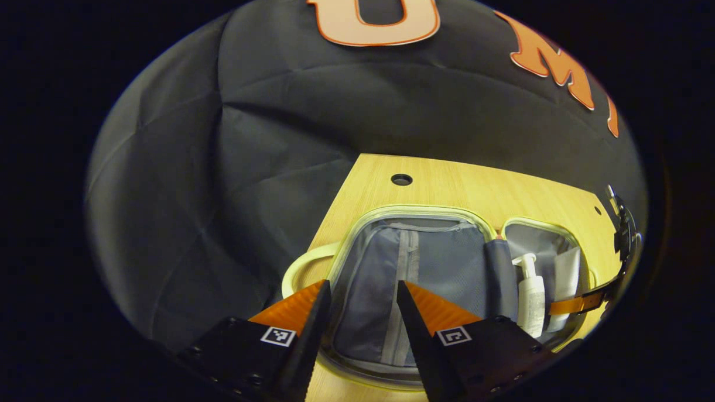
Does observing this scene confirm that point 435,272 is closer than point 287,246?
Yes

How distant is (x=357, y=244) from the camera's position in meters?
0.261

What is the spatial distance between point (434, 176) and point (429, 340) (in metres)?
0.464

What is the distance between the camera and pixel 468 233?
26.0 centimetres

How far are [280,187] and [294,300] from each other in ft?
1.859

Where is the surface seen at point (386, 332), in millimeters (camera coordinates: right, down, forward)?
(32, 167, 159)

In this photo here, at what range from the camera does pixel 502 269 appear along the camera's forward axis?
175 millimetres

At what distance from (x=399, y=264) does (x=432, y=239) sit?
0.072m

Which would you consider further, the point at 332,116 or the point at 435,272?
the point at 332,116

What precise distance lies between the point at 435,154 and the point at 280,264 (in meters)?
0.766

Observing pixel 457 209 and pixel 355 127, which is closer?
pixel 457 209

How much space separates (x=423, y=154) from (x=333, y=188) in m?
0.329

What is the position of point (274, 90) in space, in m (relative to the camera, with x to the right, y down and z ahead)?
(-0.236, -0.358, 0.409)

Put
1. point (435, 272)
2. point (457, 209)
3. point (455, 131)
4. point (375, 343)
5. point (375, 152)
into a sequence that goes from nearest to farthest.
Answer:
point (375, 343), point (435, 272), point (457, 209), point (455, 131), point (375, 152)

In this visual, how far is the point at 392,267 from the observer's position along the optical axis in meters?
0.237

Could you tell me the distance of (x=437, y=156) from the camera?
1.710 ft

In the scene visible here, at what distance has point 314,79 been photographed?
1.229 feet

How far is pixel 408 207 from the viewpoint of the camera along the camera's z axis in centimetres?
28.9

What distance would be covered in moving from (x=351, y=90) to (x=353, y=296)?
0.486m

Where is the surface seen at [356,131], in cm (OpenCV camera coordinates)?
(-0.3, -22.7, 50.4)

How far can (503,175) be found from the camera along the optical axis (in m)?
0.451

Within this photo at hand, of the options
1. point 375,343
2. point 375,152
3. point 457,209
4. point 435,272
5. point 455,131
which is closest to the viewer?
point 375,343

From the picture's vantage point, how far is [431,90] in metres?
0.347
